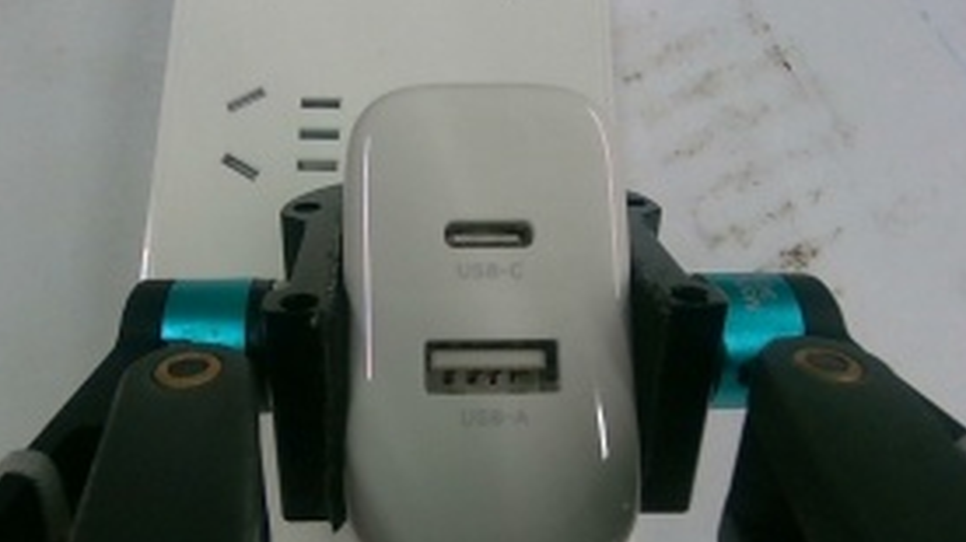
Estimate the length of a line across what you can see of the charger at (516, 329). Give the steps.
Real size: about 3.2 cm
Endpoints: (352, 332), (625, 328)
Size in pixels = sqrt((625 - 352)^2 + (332 - 328)^2) = 273 px
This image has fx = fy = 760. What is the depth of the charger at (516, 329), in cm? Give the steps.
Depth = focal length * real size / size in pixels = 760 * 3.2 / 273 = 8.9 cm
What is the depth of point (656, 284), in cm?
8.7
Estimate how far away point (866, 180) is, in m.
0.171
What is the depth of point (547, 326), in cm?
9.0
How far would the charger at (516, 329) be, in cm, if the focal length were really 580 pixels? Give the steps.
Depth = focal length * real size / size in pixels = 580 * 3.2 / 273 = 6.8 cm
